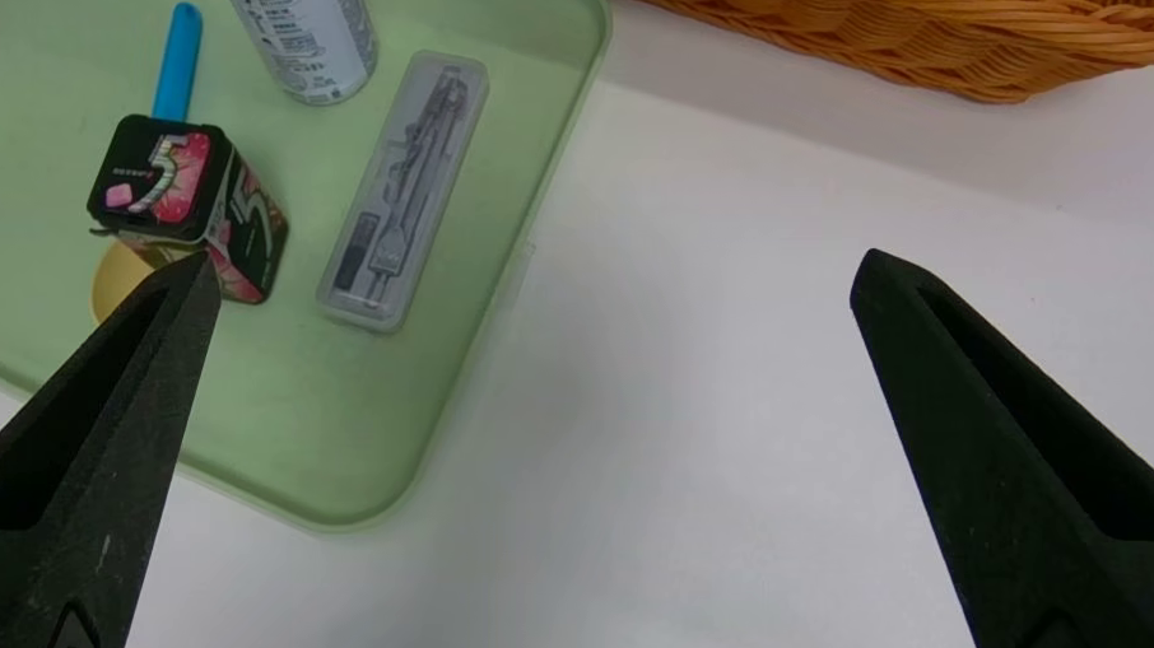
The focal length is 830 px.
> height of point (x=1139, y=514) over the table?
Point (x=1139, y=514) is 235mm above the table.
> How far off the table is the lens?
The lens's height over the table is 319mm.
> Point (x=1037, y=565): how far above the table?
Point (x=1037, y=565) is 234mm above the table.
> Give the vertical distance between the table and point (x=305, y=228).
Relative to the table, the height of point (x=305, y=228) is 0mm.
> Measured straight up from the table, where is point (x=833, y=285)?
Relative to the table, the height of point (x=833, y=285) is 0mm.
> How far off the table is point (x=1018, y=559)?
Relative to the table, the height of point (x=1018, y=559) is 231mm.
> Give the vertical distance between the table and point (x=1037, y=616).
Measured up from the table, point (x=1037, y=616) is at 232mm.
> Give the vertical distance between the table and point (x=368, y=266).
Point (x=368, y=266) is 16mm above the table.
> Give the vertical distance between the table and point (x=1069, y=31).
Point (x=1069, y=31) is 85mm above the table.
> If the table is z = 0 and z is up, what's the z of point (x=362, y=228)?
Measured up from the table, point (x=362, y=228) is at 15mm.
